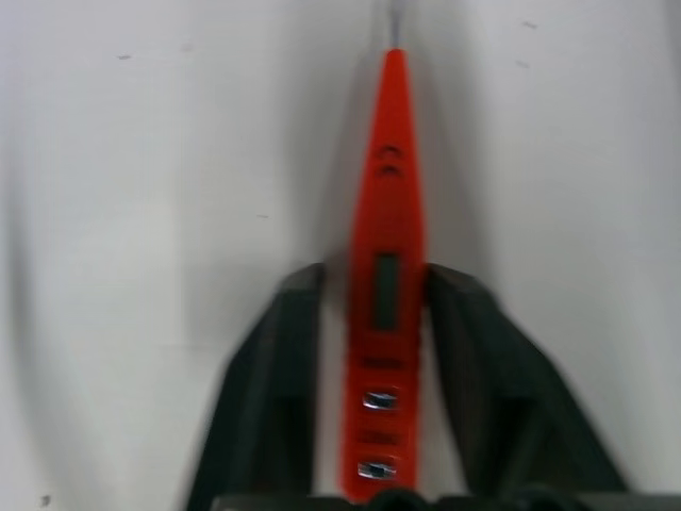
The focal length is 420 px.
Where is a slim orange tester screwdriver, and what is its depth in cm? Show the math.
Location: (385, 266)
Edge pixels: (350, 250), (422, 253)
Span in pixels = sqrt((422 - 350)**2 + (253 - 250)**2) = 72 px
Real span ~ 1.7 cm
Distance = focal length * real span / span in pixels = 420 * 1.7 / 72 = 9.9 cm
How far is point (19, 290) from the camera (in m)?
0.101
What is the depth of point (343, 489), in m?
0.096
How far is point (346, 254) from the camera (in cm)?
9.6
